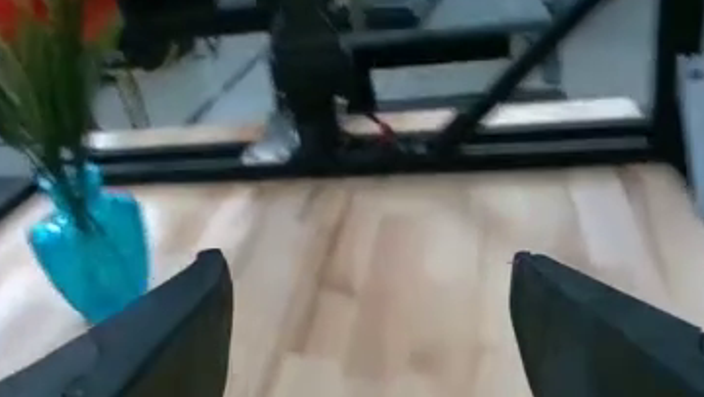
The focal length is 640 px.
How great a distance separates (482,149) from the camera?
67.9 cm

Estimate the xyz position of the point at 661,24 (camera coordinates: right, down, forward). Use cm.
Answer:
(28.0, -15.8, 58.0)

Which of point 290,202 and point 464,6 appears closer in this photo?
point 290,202

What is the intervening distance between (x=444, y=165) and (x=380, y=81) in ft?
1.158

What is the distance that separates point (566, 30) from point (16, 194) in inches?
25.48

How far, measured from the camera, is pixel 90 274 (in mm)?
494

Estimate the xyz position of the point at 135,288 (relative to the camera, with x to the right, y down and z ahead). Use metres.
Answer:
(-0.182, 0.075, 0.526)

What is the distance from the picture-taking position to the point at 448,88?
1.002 metres

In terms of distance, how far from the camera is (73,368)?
0.065 metres

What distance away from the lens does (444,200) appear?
0.628 metres

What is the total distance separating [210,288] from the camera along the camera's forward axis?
89 mm

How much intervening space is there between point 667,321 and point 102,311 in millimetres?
503

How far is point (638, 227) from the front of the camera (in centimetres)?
54.6

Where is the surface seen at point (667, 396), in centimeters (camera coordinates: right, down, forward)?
(3.3, 2.1, 6.9)

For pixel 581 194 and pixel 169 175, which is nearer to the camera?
pixel 581 194

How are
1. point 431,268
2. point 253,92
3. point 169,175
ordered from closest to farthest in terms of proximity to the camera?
point 431,268, point 169,175, point 253,92

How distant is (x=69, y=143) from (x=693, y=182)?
52.5cm

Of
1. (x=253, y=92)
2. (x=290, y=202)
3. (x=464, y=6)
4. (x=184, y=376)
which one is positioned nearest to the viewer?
(x=184, y=376)

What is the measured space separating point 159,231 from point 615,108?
1.773 feet

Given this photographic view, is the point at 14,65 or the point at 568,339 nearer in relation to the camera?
the point at 568,339

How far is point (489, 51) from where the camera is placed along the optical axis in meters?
0.967

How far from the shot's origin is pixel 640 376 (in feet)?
0.240

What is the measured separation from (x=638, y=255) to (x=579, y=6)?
0.750 ft
